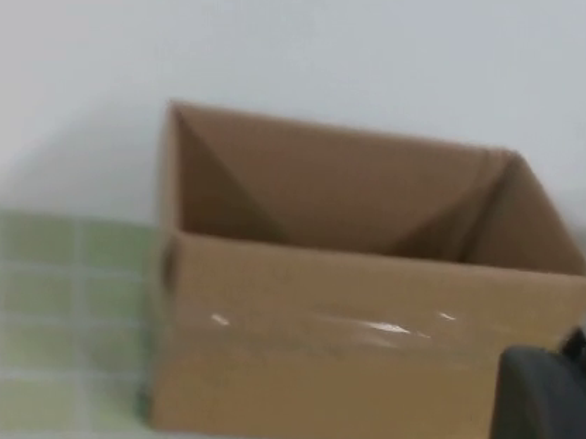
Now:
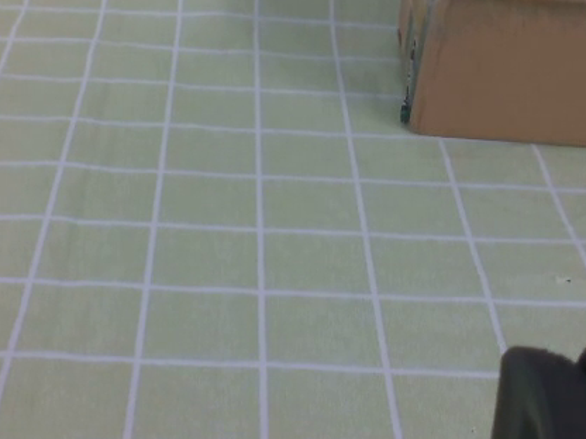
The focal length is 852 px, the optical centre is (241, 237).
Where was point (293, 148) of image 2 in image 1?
out of view
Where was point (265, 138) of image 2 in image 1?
out of view
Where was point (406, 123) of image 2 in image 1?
[146, 417]
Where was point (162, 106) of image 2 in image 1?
out of view
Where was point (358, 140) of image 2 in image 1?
out of view
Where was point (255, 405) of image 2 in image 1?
out of view
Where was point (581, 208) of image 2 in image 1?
out of view
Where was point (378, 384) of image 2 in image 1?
out of view
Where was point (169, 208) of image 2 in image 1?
out of view
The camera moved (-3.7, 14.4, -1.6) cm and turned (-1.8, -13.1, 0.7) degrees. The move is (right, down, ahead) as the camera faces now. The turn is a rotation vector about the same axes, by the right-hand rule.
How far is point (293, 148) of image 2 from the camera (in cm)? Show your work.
Same point in image 1: out of view, so can't triangulate
Depth ≈ 45.1 cm
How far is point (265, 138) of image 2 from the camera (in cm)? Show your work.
Same point in image 1: out of view, so can't triangulate
Depth ≈ 45.6 cm
